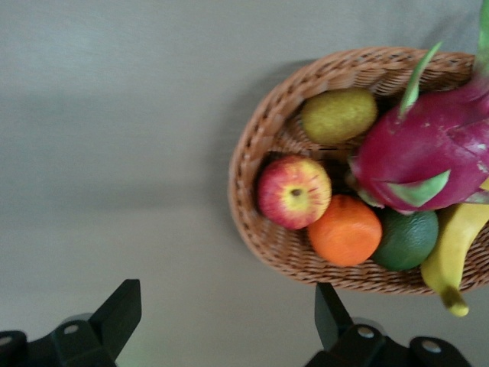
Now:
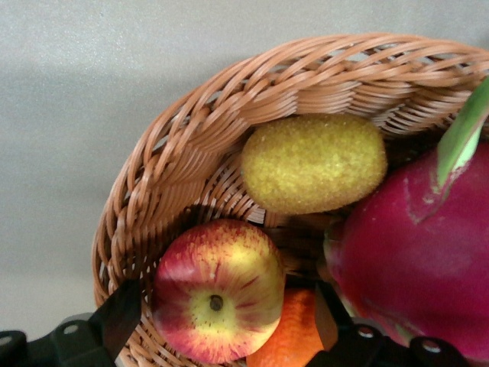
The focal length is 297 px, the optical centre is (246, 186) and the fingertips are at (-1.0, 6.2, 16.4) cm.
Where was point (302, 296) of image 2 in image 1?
[338, 195]
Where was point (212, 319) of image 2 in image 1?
[295, 200]
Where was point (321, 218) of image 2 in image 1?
[345, 148]
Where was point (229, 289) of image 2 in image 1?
[304, 182]
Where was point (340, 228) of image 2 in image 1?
[356, 149]
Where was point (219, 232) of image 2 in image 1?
[293, 157]
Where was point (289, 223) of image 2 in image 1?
[325, 157]
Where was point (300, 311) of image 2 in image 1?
[338, 202]
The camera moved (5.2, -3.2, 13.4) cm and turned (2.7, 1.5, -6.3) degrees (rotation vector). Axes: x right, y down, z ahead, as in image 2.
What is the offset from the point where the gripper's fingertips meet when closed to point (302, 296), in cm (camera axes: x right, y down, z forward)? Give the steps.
Same point in image 1: (338, 195)
Lens distortion: small
Without the rotation = (338, 195) rotated by (-2.7, -1.5, 6.3) degrees = (328, 218)
Disparity in y = 218 − 296 = -78 px
Pixels from centre = 218 − 186 = 32 px
Depth = (focal length × move down − pixels from centre × move ahead) / disparity = (297 × (-3.2) − 32 × 13.4) / (-78) = (-950.4 − 428.8) / (-78) = -1379.2 / (-78) = 17.7 cm
Right of the camera = (x − centre x) × depth / focal length = (302 − 246) × 17.7 / 297 = 3.3 cm
Down from the camera = (y − centre y) × depth / focal length = (296 − 186) × 17.7 / 297 = 6.6 cm
Offset = (right, down, depth) − fingertips = (3.3, 6.6, 17.7) − (-1.0, 6.2, 16.4) = (4.3, 0.4, 1.3) cm
Between the fingers? maybe
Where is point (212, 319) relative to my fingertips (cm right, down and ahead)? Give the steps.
Same point in image 1: (295, 200)
Lens distortion: small
Without the rotation = (295, 200) rotated by (-2.7, -1.5, 6.3) degrees = (285, 219)
Disparity in y = 219 − 319 = -100 px
Pixels from centre = 219 − 186 = 33 px
Depth = (focal length × move down − pixels from centre × move ahead) / disparity = (297 × (-3.2) − 33 × 13.4) / (-100) = (-950.4 − 442.2) / (-100) = -1392.6 / (-100) = 13.9 cm
Right of the camera = (x − centre x) × depth / focal length = (212 − 246) × 13.9 / 297 = -1.6 cm
Down from the camera = (y − centre y) × depth / focal length = (319 − 186) × 13.9 / 297 = 6.2 cm
Offset = (right, down, depth) − fingertips = (-1.6, 6.2, 13.9) − (-1.0, 6.2, 16.4) = (-0.6, 0.0, -2.5) cm
Between the fingers? maybe
